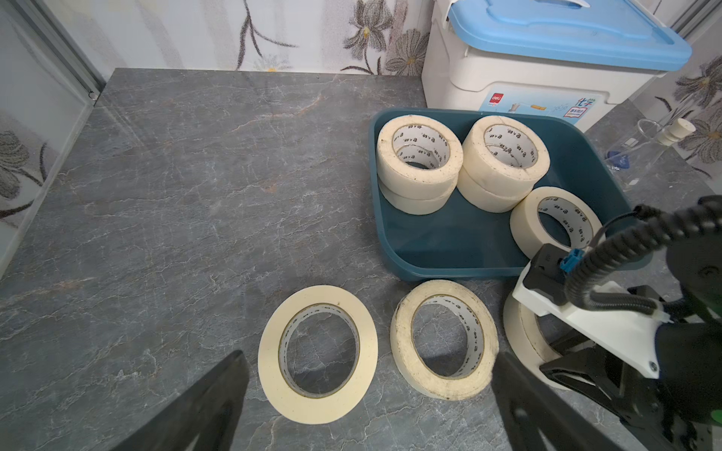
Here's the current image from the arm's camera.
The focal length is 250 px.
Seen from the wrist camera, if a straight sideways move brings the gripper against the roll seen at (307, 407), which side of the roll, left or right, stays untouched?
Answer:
left
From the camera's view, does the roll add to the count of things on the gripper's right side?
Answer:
no
